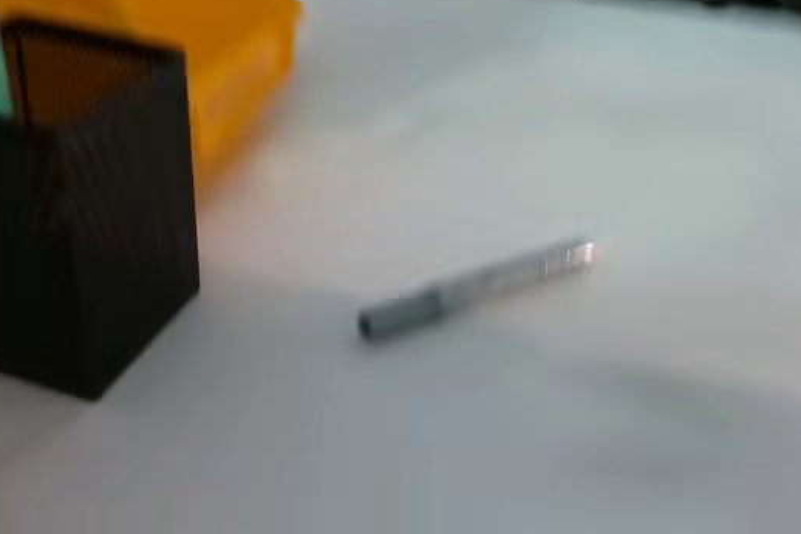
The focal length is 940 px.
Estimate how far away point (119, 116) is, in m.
0.298
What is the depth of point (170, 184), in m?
0.339
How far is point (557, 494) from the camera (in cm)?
31.5
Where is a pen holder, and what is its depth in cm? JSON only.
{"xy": [70, 206], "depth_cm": 28.5}
